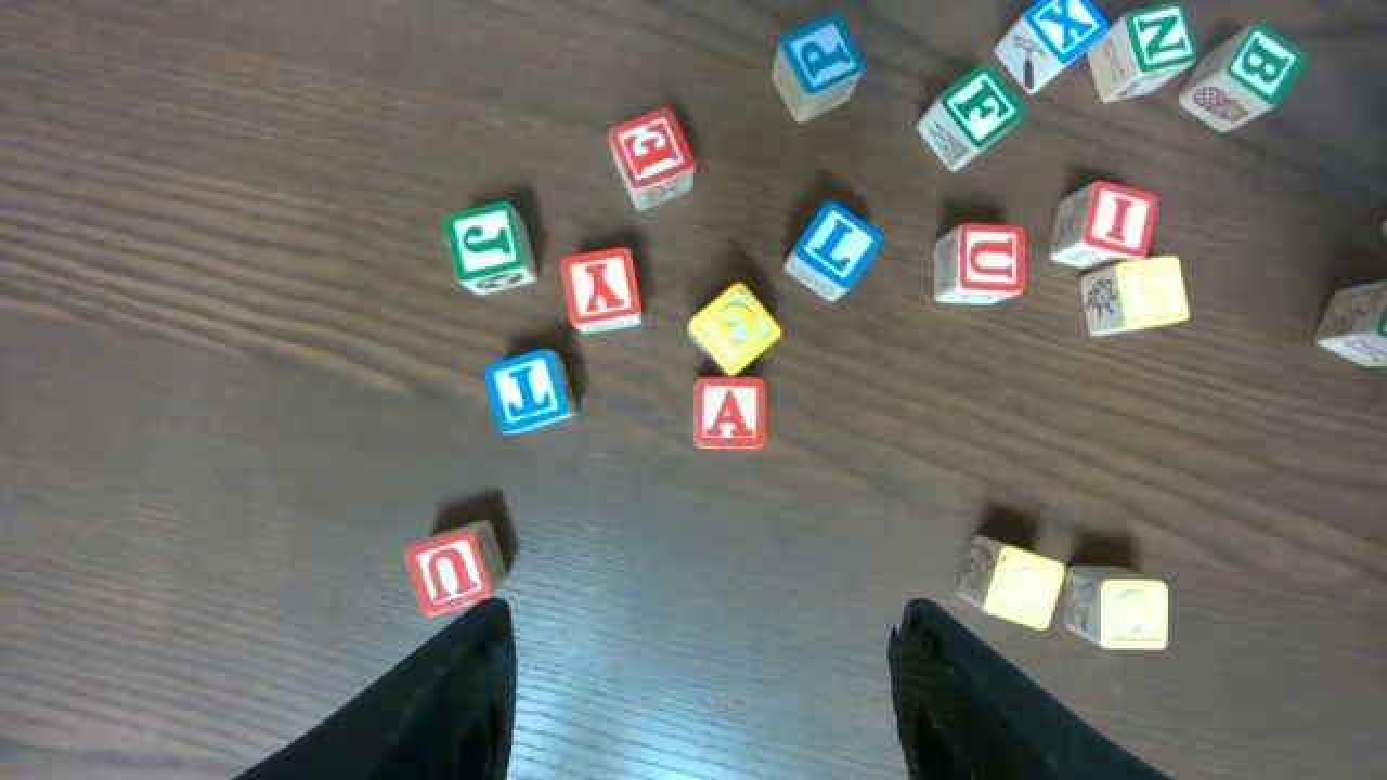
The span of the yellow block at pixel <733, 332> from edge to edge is 31 millimetres.
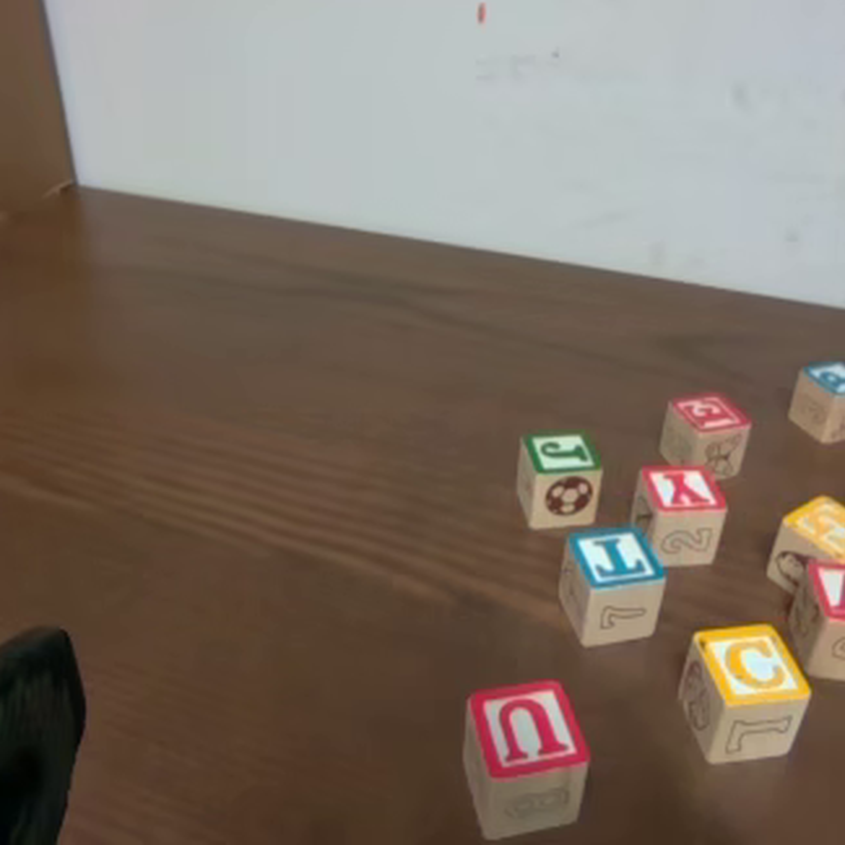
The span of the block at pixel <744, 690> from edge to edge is 43 millimetres.
